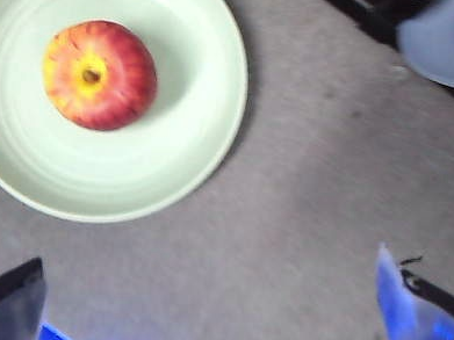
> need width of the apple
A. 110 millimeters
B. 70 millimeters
B
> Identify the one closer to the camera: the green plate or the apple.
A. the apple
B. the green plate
A
